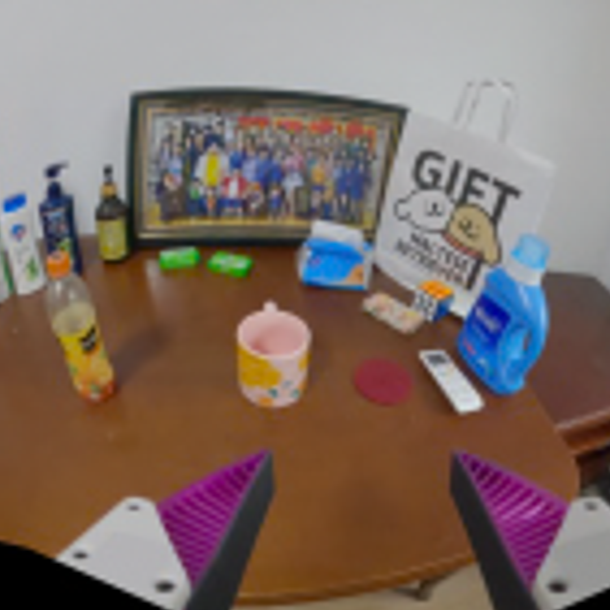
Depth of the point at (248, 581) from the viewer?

304 mm

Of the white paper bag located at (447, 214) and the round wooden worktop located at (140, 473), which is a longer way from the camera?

the white paper bag

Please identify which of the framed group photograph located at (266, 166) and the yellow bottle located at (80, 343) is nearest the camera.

the yellow bottle

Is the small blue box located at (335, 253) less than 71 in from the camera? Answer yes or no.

yes

